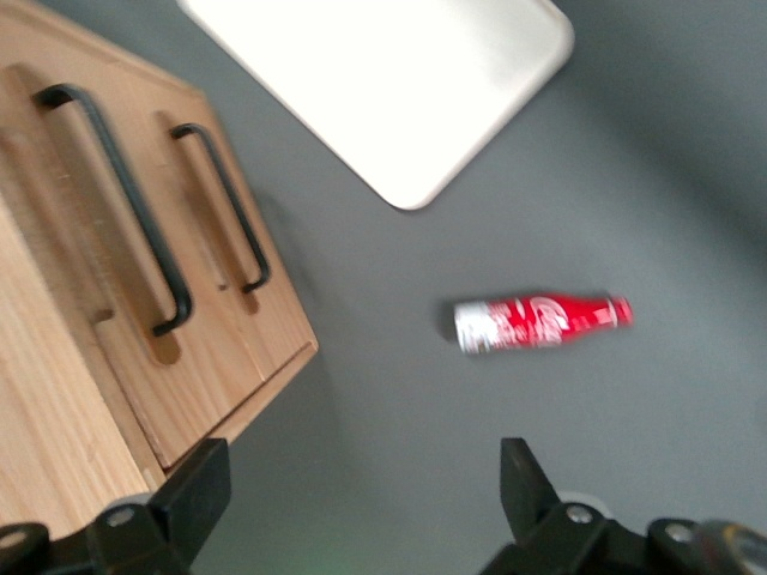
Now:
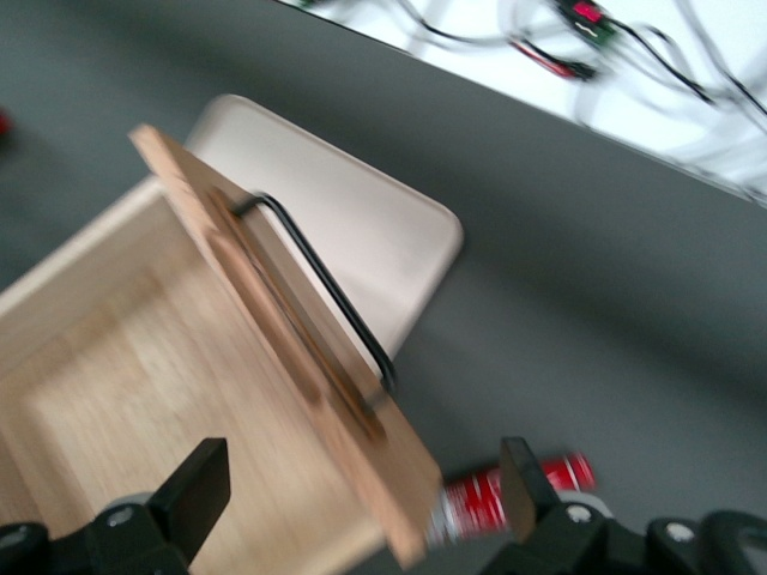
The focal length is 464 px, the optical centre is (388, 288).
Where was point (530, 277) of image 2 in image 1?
[627, 116]
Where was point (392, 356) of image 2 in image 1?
[460, 169]
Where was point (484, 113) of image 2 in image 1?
out of view
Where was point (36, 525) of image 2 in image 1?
on the gripper
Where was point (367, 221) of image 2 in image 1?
[468, 8]
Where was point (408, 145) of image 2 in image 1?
out of view
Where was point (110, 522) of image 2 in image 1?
on the gripper
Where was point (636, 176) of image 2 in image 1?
out of view
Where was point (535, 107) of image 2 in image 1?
out of view
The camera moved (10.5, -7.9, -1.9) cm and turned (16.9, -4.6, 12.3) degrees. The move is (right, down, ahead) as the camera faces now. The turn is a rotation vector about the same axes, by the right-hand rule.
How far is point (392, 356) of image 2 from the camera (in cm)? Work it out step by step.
In image 1: (460, 169)
Lens distortion: small
Without the rotation = (460, 169) rotated by (-16.9, 4.6, -12.3) degrees = (483, 291)
Parallax in x = 483 − 392 = 91 px
Pixels from centre = 483 − 388 = 95 px
Depth = (focal length × move right − pixels from centre × move ahead) / parallax = (464 × 10.5 − 95 × (-1.9)) / 91 = (4872 − (-180.5)) / 91 = 5052.5 / 91 = 55.5 cm
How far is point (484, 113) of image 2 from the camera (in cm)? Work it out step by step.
In image 1: out of view, so can't triangulate
Depth by eye ≈ 55.8 cm
